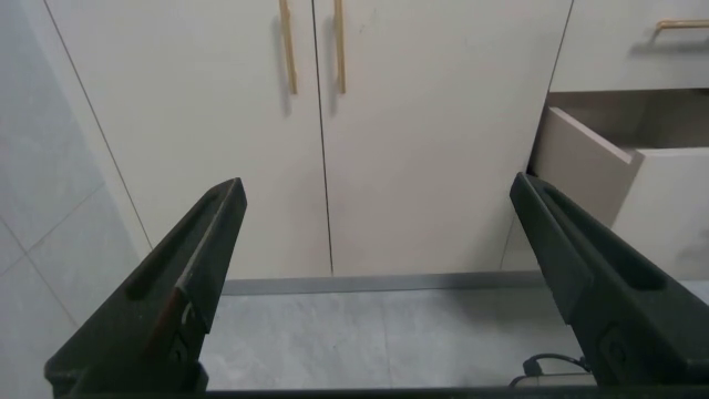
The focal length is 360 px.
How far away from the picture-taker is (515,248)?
0.806 metres

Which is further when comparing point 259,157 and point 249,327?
point 249,327

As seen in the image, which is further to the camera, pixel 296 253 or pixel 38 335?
pixel 296 253

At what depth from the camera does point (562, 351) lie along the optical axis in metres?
0.808

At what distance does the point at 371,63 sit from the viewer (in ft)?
1.902

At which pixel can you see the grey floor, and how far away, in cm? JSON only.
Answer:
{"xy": [365, 345], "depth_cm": 83.5}

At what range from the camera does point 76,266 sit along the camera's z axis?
2.083 feet

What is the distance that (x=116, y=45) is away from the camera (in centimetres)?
56.2

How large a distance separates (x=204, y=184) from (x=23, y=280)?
0.990 feet

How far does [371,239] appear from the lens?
79.0 centimetres

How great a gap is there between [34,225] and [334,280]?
59.6cm

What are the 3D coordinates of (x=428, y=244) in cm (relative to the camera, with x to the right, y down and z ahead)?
(16.7, 8.8, 80.0)

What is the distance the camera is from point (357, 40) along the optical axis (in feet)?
1.837

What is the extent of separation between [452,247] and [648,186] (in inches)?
16.10

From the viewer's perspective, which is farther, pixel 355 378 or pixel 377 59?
pixel 355 378

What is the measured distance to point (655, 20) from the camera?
0.551 m

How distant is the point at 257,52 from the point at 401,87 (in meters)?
0.236

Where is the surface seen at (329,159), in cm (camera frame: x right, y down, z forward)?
(-4.2, -8.4, 67.6)
